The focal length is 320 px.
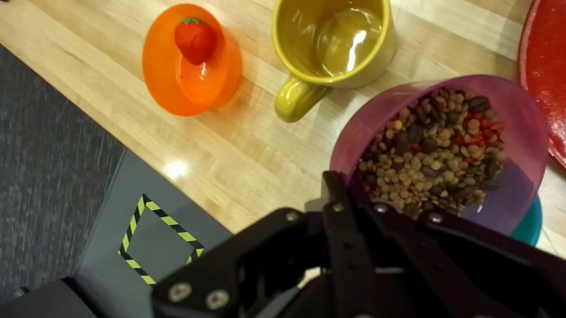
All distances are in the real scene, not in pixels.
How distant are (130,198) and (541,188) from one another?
6.559ft

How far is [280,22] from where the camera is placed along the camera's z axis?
0.838 ft

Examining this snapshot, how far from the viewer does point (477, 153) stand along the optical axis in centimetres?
19.4

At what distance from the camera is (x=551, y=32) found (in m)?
0.252

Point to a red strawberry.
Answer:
[195, 42]

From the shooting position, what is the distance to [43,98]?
7.080 ft

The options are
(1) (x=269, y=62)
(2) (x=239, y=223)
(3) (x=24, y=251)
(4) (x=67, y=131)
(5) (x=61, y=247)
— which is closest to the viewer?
(1) (x=269, y=62)

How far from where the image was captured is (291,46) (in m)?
0.274

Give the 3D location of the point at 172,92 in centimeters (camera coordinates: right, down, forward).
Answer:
(-13.6, -8.1, 39.7)

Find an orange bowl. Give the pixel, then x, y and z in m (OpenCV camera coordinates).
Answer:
(159,66), at (-0.149, -0.112, 0.391)

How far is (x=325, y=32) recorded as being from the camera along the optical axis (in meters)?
0.325

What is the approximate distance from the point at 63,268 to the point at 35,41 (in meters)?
2.330

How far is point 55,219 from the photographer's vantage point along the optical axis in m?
2.271

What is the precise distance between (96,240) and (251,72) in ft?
7.182

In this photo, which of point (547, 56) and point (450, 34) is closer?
point (547, 56)

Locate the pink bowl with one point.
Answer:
(528, 119)

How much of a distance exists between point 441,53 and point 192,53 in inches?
10.07

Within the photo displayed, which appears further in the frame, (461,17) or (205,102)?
(205,102)

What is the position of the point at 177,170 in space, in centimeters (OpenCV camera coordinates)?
(-14.3, 1.5, 44.0)

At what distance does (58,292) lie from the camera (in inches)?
84.18
